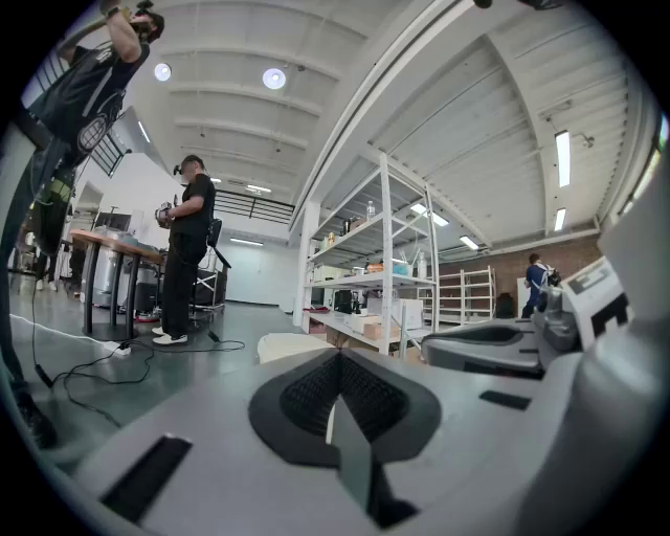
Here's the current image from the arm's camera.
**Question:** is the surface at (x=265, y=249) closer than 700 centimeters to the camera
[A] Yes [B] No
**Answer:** A

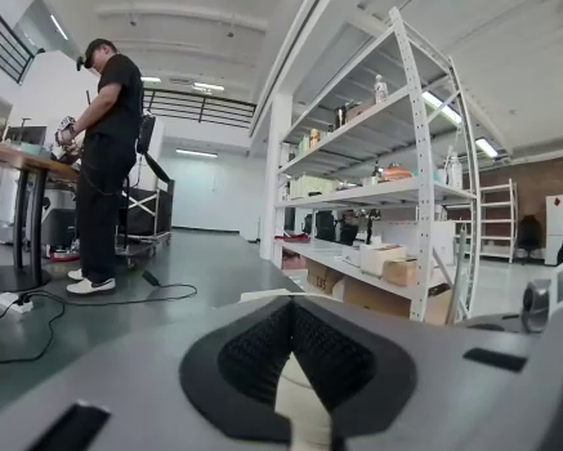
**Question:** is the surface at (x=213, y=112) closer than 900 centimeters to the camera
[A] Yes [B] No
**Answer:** A

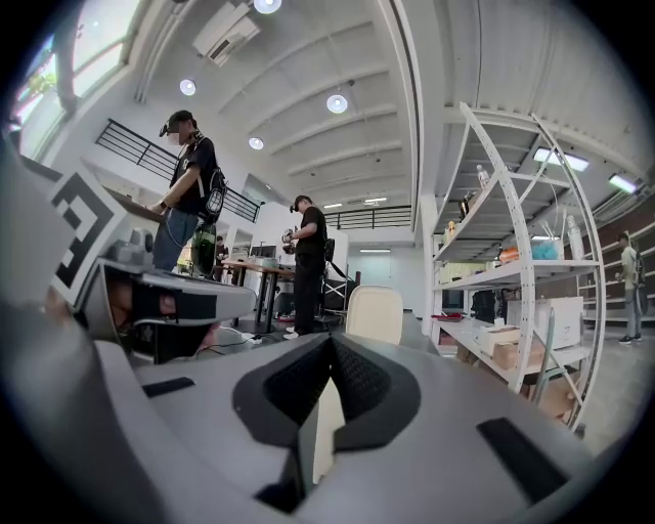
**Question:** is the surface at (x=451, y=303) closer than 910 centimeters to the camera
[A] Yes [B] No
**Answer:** A

